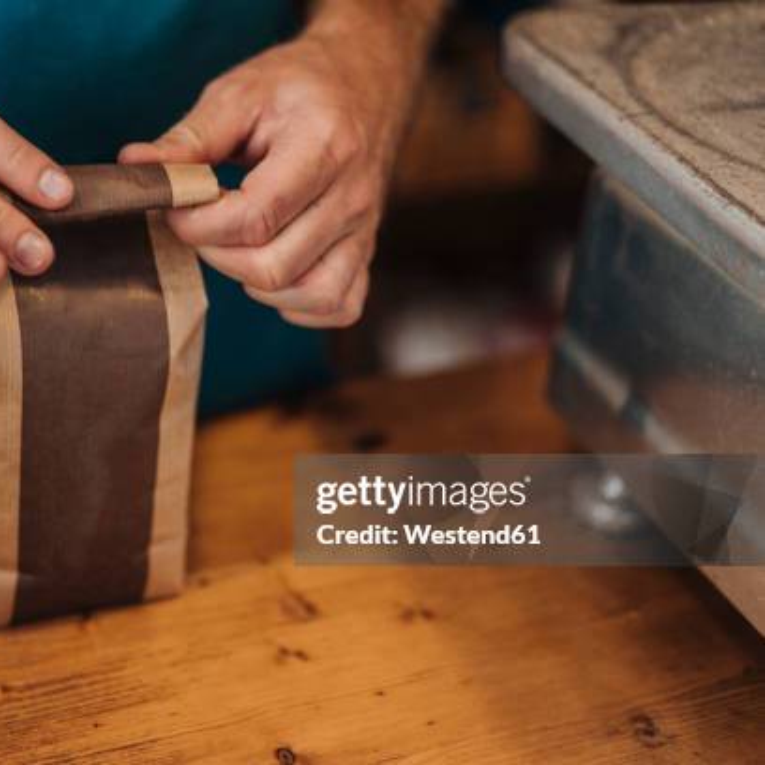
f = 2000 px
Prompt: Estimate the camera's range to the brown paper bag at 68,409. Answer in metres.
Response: 0.772m

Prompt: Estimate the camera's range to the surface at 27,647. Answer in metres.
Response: 0.810m

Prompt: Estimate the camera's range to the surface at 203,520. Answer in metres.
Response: 0.893m

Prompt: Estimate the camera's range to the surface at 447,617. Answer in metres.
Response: 0.836m

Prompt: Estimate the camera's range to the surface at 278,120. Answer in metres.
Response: 0.828m

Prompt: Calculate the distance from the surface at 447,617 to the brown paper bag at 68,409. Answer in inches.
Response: 7.4in

